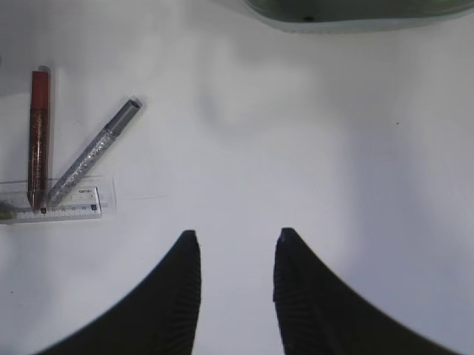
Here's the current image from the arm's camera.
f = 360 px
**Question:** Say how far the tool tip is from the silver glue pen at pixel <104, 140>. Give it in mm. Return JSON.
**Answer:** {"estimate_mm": 231}

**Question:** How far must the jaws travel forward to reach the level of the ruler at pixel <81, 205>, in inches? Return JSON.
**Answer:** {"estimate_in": 7}

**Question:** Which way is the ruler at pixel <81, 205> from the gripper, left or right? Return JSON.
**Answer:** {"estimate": "left"}

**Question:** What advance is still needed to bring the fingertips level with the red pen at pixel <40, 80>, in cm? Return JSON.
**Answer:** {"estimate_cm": 23}

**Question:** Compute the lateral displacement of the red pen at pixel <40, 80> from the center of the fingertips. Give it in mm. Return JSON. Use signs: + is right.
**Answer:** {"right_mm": -165}

